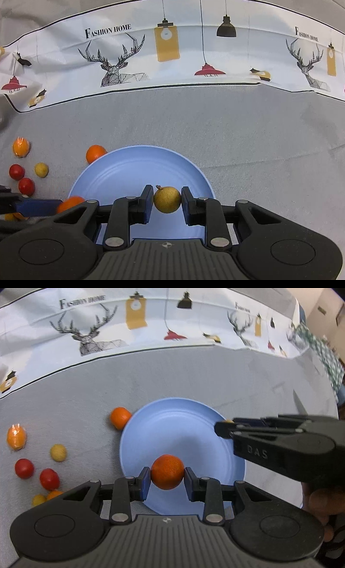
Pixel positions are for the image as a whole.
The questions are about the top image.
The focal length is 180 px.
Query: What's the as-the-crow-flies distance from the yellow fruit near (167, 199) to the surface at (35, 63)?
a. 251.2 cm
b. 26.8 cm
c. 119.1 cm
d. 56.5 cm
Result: d
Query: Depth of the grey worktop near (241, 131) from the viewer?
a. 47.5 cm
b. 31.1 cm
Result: b
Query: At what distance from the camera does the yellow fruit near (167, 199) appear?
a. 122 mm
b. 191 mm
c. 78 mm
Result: a
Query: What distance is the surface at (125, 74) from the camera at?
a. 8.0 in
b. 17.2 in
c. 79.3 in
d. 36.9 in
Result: b
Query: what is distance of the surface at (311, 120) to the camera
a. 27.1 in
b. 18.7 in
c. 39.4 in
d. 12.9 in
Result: d
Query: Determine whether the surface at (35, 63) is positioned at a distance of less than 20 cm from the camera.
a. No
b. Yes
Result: a
